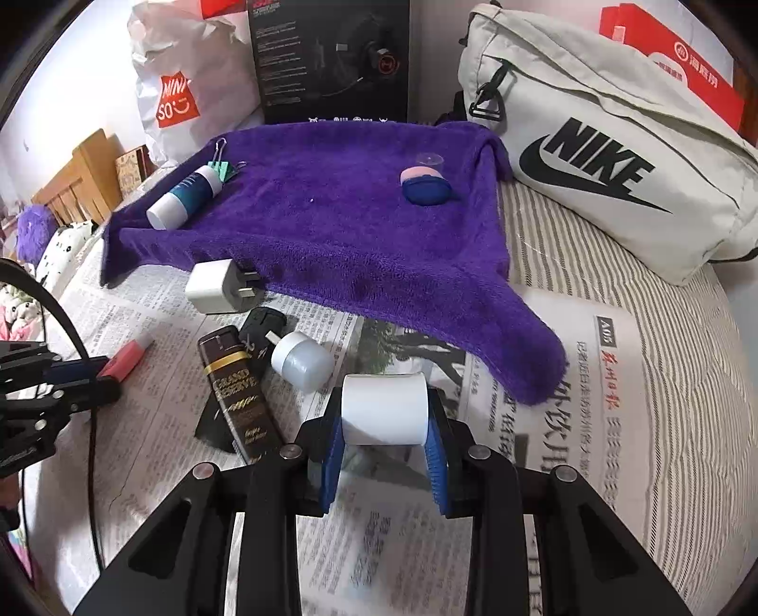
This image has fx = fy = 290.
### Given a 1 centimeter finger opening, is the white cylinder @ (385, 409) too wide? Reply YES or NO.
YES.

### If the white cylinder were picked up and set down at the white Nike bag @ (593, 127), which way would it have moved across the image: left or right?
Right.

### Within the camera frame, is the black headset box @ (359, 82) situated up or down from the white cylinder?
Up.

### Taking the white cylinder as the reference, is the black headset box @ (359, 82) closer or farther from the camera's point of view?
Farther.

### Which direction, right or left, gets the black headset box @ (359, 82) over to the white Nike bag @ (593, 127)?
Right.

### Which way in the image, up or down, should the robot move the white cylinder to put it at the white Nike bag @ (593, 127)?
Up.

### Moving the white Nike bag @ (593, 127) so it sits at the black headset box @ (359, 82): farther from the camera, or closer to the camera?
Farther.

